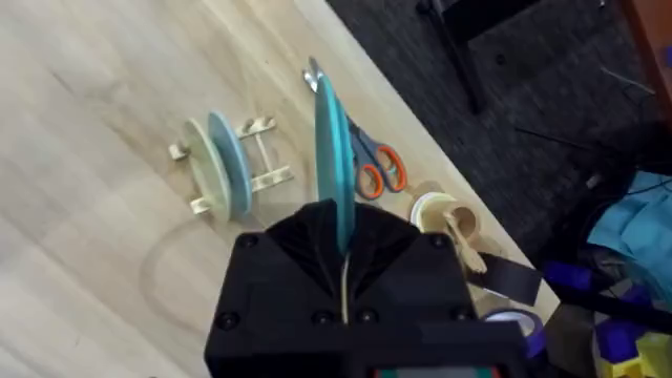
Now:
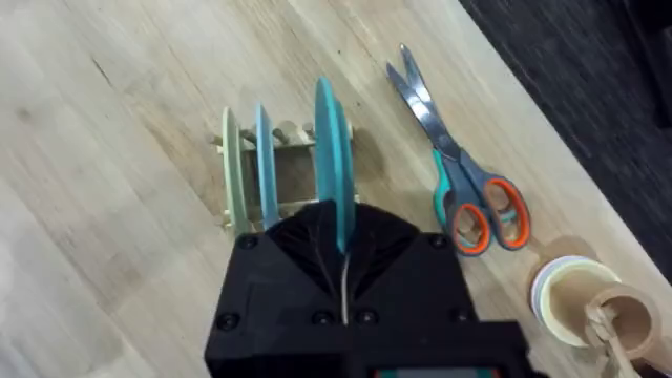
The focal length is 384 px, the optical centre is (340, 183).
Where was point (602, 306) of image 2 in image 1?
[451, 215]
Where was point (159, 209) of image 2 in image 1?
[129, 195]
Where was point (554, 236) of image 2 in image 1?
[420, 182]
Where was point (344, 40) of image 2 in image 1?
[269, 54]
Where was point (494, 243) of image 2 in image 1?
[385, 191]
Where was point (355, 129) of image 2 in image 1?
[284, 119]
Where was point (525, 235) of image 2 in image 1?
[403, 183]
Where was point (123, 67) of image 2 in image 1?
[81, 76]
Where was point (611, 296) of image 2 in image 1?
[454, 208]
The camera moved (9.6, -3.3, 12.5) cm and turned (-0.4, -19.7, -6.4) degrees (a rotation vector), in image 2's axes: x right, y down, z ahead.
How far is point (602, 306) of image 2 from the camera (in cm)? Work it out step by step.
Match in image 1: (451, 215)
Lens distortion: small
With the camera's turn undone = (451, 215) rotated by (0.4, 19.7, 6.4) degrees = (611, 241)
Shift in y = 241 - 306 = -65 px
Pixels from centre = 241 - 183 = 58 px
Depth = (focal length × move down - pixels from centre × move ahead) / shift = (384 × (-3.3) - 58 × 12.5) / (-65) = (-1267.2 - 725) / (-65) = -1992.2 / (-65) = 30.6 cm
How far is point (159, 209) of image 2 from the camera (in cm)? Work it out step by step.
Match in image 1: (129, 195)
Lens distortion: small
With the camera's turn undone = (129, 195) rotated by (0.4, 19.7, 6.4) degrees = (278, 177)
Shift in x = 278 - 159 = 119 px
Pixels from centre = 278 - 340 = -62 px
Depth = (focal length × move right - pixels from centre × move ahead) / shift = (384 × 9.6 - (-62) × 12.5) / 119 = (3686.4 - (-775)) / 119 = 4461.4 / 119 = 37.5 cm
